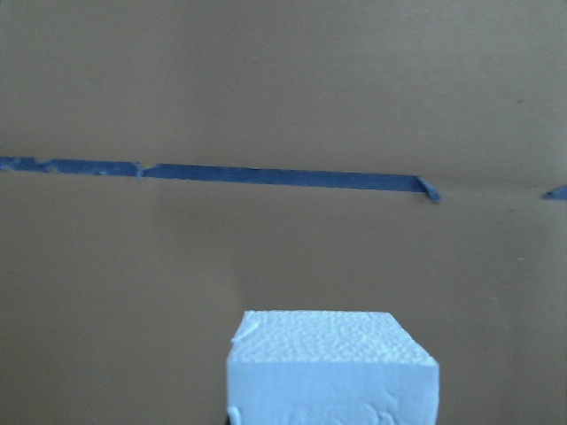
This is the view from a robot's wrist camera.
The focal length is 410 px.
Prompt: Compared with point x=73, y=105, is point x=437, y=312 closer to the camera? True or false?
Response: True.

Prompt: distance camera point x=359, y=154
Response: 25.4 cm.

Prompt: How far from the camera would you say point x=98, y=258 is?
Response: 27.6 cm.

